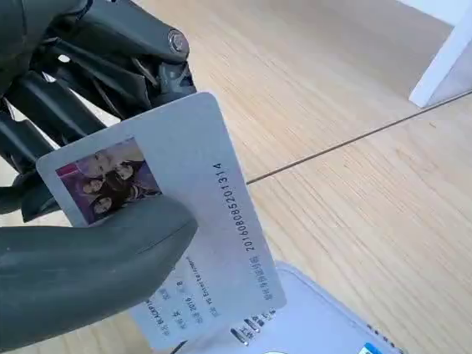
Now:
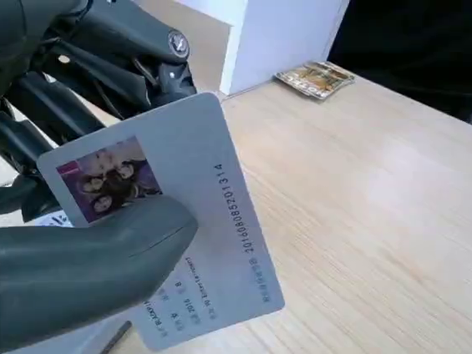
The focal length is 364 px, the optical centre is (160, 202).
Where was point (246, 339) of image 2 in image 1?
out of view
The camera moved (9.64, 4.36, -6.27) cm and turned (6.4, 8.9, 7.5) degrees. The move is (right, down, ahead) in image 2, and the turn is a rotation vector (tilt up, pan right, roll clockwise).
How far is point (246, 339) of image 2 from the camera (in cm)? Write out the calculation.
Same point in image 1: out of view, so can't triangulate
Depth by eye ~ 21.8 cm
